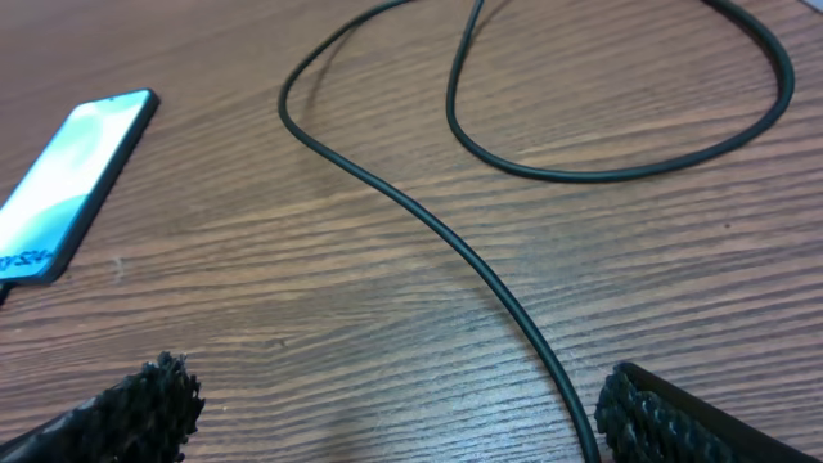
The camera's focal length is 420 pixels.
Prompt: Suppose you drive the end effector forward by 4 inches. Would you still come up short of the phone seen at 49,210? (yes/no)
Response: Yes

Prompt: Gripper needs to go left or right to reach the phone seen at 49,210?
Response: Left

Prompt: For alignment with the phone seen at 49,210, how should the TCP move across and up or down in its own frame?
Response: 8.9 inches left, then 1.0 inches down

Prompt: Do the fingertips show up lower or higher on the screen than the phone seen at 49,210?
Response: Lower

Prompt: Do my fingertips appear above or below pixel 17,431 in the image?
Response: Above

